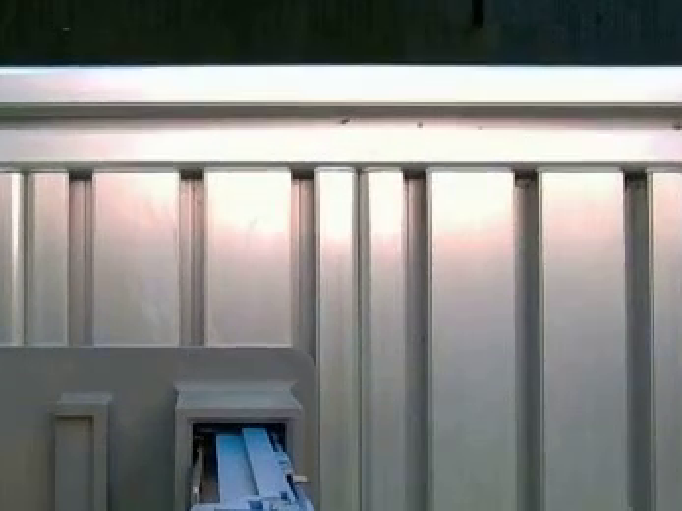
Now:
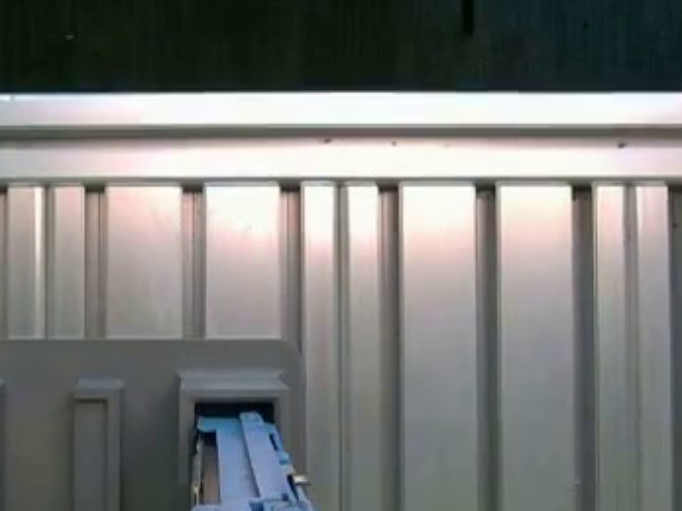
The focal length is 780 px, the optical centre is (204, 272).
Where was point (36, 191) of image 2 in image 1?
[13, 178]
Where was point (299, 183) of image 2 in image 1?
[313, 169]
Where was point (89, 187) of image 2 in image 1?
[74, 174]
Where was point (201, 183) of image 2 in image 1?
[202, 169]
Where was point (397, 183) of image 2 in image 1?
[425, 169]
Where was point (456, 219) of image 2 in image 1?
[492, 210]
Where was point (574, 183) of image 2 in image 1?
[627, 169]
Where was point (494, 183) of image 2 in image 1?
[535, 169]
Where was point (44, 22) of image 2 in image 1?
[39, 14]
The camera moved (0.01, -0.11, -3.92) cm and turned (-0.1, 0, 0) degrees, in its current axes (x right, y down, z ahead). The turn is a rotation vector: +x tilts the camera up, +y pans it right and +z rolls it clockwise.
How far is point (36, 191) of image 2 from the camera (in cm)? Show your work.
In image 1: (13, 178)
Lens distortion: small
Without the rotation = (13, 178) rotated by (0.1, 0, 0) degrees = (13, 177)
Disparity in x = 13 − 36 = -23 px
Pixels from centre = 13 − 204 = -191 px
Depth = (focal length × move right − pixels from centre × move ahead) ÷ disparity = (780 × 0.01 − (-191) × (-3.92)) ÷ (-23) = (7.8 − 748.72) ÷ (-23) = -740.92 ÷ (-23) = 32.2 cm
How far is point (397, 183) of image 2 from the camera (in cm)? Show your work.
In image 1: (425, 169)
Lens distortion: small
Without the rotation = (425, 169) rotated by (0.1, 0, 0) degrees = (425, 168)
Disparity in x = 425 − 397 = 28 px
Pixels from centre = 425 − 204 = 221 px
Depth = (focal length × move right − pixels from centre × move ahead) ÷ disparity = (780 × 0.01 − 221 × (-3.92)) ÷ 28 = (7.8 − (-866.32)) ÷ 28 = 874.12 ÷ 28 = 31.2 cm
